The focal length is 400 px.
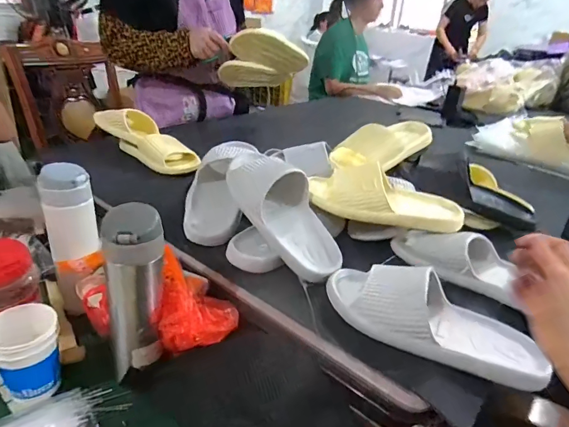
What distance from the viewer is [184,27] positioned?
43.38 inches

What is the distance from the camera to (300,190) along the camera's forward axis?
2.051 ft

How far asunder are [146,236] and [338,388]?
277 millimetres

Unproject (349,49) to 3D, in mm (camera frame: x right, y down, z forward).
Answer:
(345, -868, 2124)

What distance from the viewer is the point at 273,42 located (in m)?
1.14

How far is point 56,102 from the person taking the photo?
1.64 metres

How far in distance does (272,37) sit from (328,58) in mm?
1186

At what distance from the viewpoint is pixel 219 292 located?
0.56 meters

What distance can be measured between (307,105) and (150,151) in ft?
3.36

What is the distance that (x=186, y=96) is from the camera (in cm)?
122.8

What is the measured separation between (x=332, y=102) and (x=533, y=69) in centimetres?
111.8

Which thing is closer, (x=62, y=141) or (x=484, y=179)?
(x=484, y=179)

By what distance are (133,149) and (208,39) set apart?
371 millimetres

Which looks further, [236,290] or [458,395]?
[236,290]

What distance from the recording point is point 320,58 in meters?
2.26

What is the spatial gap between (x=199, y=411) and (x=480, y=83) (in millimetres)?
1765

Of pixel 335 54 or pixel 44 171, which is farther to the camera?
pixel 335 54

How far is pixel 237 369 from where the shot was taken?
18.97 inches

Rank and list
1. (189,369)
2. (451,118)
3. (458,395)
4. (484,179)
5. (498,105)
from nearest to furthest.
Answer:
(458,395)
(189,369)
(484,179)
(451,118)
(498,105)

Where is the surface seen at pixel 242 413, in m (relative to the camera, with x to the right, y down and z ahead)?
(-0.048, 0.228, 0.457)

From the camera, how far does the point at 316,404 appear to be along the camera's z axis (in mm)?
448

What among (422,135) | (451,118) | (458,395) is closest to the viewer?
(458,395)

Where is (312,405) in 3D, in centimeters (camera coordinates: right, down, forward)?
(3.1, 21.4, 44.7)
